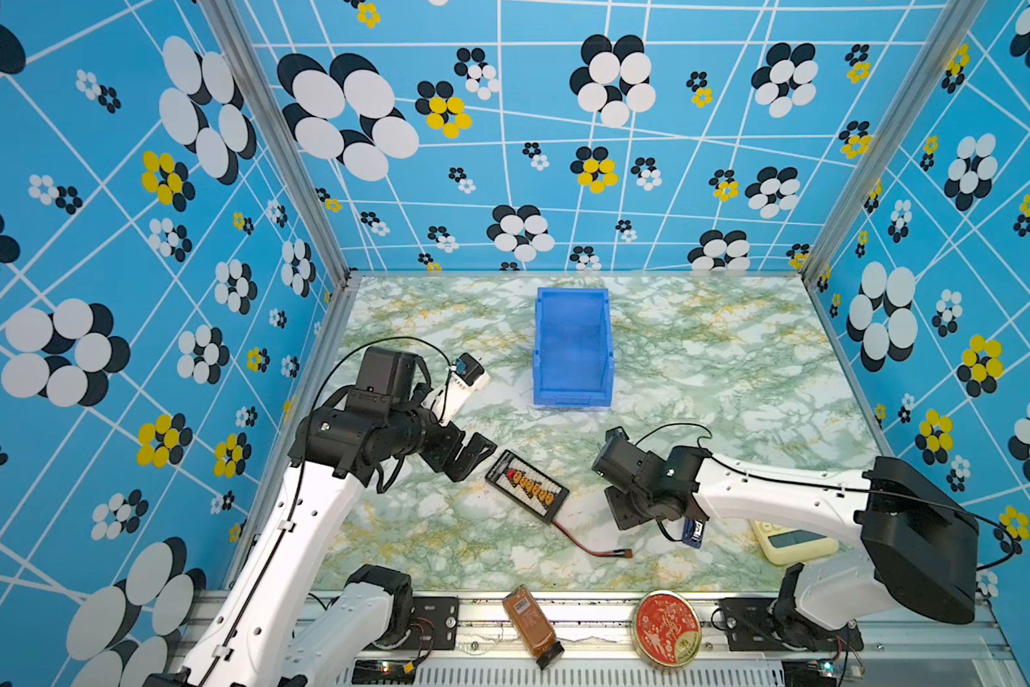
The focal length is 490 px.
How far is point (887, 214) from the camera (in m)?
0.977
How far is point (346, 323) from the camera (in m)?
1.138
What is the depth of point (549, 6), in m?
0.812
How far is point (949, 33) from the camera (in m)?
0.802
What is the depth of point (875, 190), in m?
1.026
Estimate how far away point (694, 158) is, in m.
1.027
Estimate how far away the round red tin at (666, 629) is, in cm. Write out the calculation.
Opposite edges: (630, 629), (702, 629)
Physical span: about 10.5 cm
Span in the image = 702 - 630 = 72 px
Depth = focal length * physical span / span in the image = 490 * 10.5 / 72 = 71.5 cm
